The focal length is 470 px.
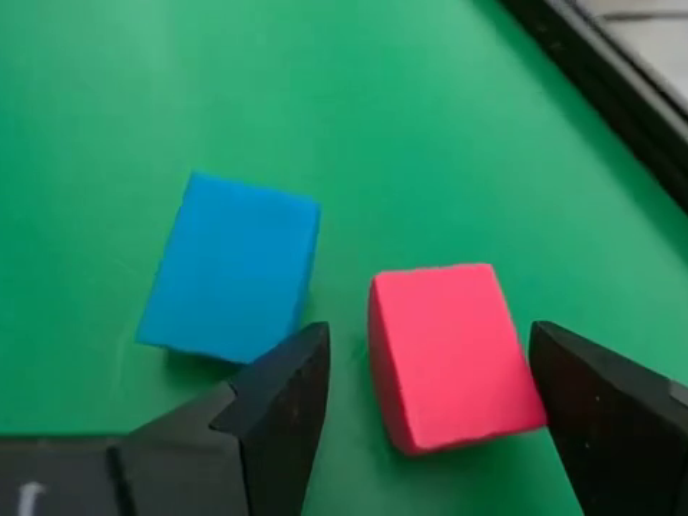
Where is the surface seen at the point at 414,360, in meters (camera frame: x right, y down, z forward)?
(0.014, 0.021, 0.092)

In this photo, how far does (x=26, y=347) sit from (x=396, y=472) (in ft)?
0.287

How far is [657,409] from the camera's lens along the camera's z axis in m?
0.060

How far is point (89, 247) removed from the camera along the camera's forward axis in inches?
4.94

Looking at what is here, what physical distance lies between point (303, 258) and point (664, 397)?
0.072m

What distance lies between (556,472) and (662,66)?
90.72 inches

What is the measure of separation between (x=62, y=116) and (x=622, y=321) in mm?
181

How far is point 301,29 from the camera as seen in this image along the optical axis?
0.631 ft

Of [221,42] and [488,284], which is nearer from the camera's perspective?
[488,284]

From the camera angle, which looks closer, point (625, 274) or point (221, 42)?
point (625, 274)

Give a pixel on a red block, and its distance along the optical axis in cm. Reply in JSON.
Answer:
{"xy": [452, 356], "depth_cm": 9.3}

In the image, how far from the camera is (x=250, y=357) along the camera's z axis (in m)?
0.092

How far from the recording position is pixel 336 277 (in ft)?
0.422

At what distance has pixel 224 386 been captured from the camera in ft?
0.241

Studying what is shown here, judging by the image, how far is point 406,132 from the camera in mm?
165

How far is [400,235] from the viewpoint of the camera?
0.139 meters

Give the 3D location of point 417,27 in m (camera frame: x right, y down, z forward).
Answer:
(0.033, -0.103, 0.204)

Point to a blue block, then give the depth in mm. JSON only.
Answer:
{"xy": [232, 268], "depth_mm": 101}

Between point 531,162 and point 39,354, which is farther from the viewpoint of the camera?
point 531,162
